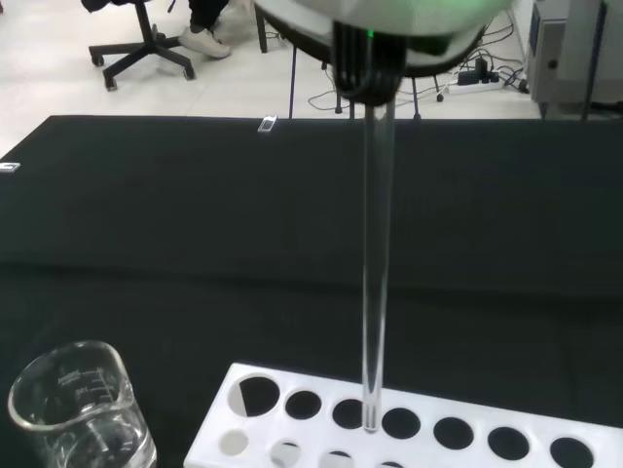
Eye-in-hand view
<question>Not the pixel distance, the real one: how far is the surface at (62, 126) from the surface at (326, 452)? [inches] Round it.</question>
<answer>29 inches</answer>
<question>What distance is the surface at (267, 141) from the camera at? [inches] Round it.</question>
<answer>31 inches</answer>
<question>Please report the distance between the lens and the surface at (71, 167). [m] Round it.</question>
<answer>0.78 meters</answer>
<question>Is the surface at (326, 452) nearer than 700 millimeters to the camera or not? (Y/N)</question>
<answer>Y</answer>
